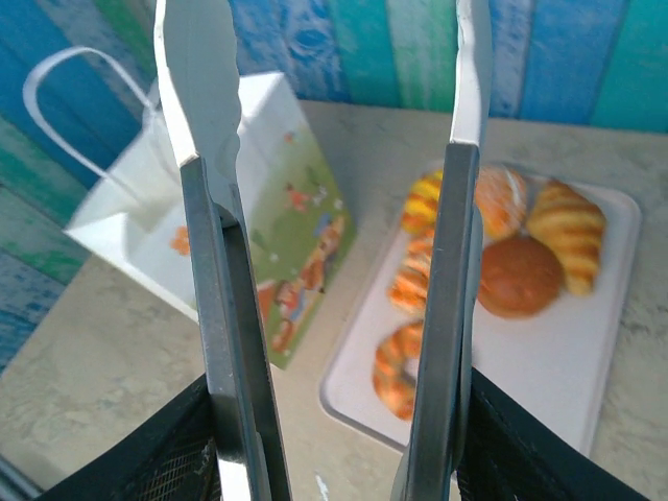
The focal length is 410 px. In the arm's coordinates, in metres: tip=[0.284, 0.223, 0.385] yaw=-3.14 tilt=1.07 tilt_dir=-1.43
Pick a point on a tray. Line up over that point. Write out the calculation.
Tray: at (548, 359)
Spot straight below the gripper: (437, 481)
Offset right in the picture ≈ 0.129 m
Offset up in the picture ≈ 0.110 m
Picture right, in the arm's axes = (cos(yaw), sin(yaw)) = (cos(-3.14), sin(-3.14)) = (-1.000, -0.002)
Picture up, in the arm's axes = (-sin(yaw), cos(yaw)) = (0.002, -1.000)
Move = offset right × picture right + offset up × picture up = 0.129 × (-1.000, -0.002) + 0.110 × (0.002, -1.000) = (-0.129, -0.110) m
Target = tip + move = (0.284, 0.223) + (-0.129, -0.110) = (0.155, 0.113) m
Length of the move = √((-0.129)² + (-0.110)²) = 0.170 m
Lined up before the move (within 0.02 m)? 0.170 ≥ 0.02, so no
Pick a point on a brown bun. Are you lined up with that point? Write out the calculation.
Brown bun: at (520, 270)
Spot straight below the gripper: (437, 481)
Offset right in the picture ≈ 0.114 m
Offset up in the picture ≈ 0.193 m
Picture right, in the arm's axes = (cos(yaw), sin(yaw)) = (cos(-3.14), sin(-3.14)) = (-1.000, -0.002)
Picture up, in the arm's axes = (-sin(yaw), cos(yaw)) = (0.002, -1.000)
Move = offset right × picture right + offset up × picture up = 0.114 × (-1.000, -0.002) + 0.193 × (0.002, -1.000) = (-0.114, -0.193) m
Target = tip + move = (0.284, 0.223) + (-0.114, -0.193) = (0.170, 0.030) m
Length of the move = √((-0.114)² + (-0.193)²) = 0.224 m
Lined up (within 0.02 m)? 0.224 ≥ 0.02, so no
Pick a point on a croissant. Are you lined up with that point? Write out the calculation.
Croissant: at (567, 223)
Spot straight below the gripper: (437, 481)
Offset right in the picture ≈ 0.176 m
Offset up in the picture ≈ 0.244 m
Picture right, in the arm's axes = (cos(yaw), sin(yaw)) = (cos(-3.14), sin(-3.14)) = (-1.000, -0.002)
Picture up, in the arm's axes = (-sin(yaw), cos(yaw)) = (0.002, -1.000)
Move = offset right × picture right + offset up × picture up = 0.176 × (-1.000, -0.002) + 0.244 × (0.002, -1.000) = (-0.176, -0.244) m
Target = tip + move = (0.284, 0.223) + (-0.176, -0.244) = (0.108, -0.021) m
Length of the move = √((-0.176)² + (-0.244)²) = 0.301 m
Lined up (within 0.02 m)? 0.301 ≥ 0.02, so no
